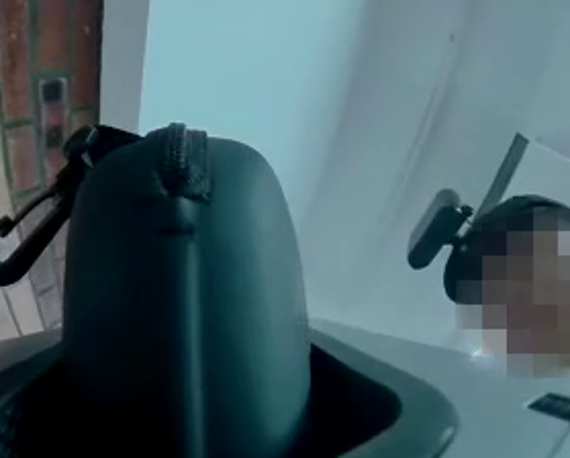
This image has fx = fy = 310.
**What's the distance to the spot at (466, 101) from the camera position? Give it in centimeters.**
164

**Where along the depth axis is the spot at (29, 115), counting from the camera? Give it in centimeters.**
31

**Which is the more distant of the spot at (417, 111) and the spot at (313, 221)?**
spot at (313, 221)

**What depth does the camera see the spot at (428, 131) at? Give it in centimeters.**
180

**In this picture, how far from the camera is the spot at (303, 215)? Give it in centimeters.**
218

